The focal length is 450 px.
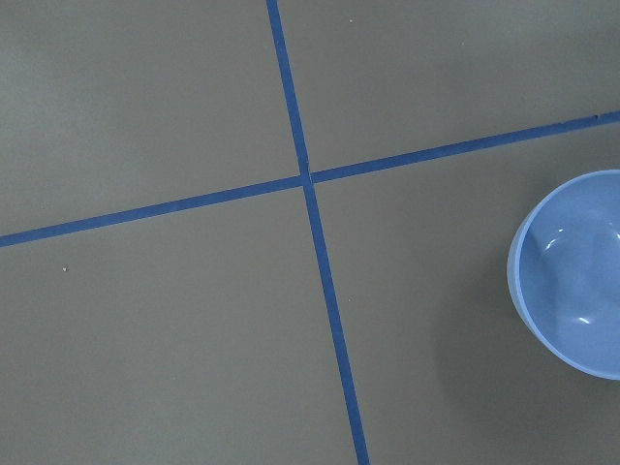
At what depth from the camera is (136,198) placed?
1.364 ft

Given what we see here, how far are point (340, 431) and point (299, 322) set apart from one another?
3.93 inches

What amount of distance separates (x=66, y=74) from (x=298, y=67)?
22.2 centimetres

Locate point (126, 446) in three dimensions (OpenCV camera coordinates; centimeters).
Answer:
(-16.2, 18.6, 39.6)

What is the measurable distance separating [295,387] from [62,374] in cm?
21.1

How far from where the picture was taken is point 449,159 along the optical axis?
40.6 cm

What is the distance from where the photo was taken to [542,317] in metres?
0.386

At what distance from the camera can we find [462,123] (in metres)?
0.409

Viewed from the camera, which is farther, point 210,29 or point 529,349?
point 210,29

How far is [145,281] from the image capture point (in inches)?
16.09

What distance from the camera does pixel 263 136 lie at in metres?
0.416

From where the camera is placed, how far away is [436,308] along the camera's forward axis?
0.396m

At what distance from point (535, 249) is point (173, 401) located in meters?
0.343

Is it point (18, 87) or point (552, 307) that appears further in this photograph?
point (18, 87)

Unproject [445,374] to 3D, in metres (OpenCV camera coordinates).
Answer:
(0.117, 0.121, 0.391)

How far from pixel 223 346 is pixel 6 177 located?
0.852 ft

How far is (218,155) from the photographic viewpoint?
0.416 metres

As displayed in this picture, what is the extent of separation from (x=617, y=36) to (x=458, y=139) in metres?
0.176

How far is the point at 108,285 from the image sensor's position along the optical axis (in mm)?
410

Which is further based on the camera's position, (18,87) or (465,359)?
(18,87)

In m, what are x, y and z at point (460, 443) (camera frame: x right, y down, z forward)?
(0.128, 0.178, 0.385)
